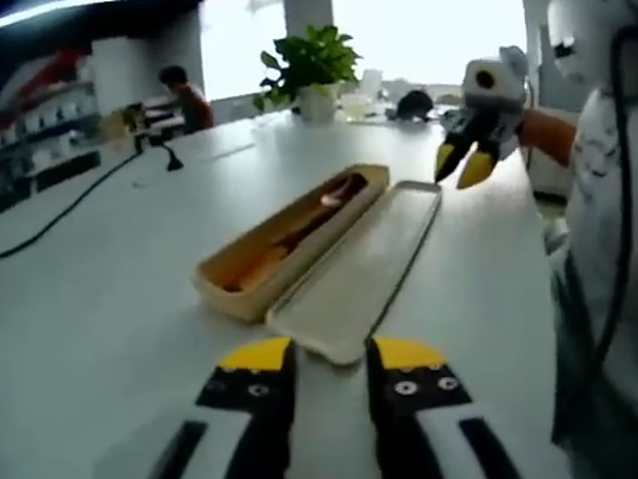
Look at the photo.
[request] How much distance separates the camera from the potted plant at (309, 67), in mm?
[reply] About 916 millimetres.
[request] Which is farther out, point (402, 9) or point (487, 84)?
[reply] Point (402, 9).
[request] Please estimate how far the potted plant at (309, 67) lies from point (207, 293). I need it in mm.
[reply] About 989 millimetres.
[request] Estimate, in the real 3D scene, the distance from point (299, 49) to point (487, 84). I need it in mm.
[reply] About 854 millimetres.
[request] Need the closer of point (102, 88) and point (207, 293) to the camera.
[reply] Point (207, 293).
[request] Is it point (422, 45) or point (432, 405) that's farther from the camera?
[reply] Point (422, 45).
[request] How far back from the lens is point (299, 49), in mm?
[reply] About 890 millimetres.
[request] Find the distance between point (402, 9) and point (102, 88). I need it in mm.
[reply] About 4326 millimetres.
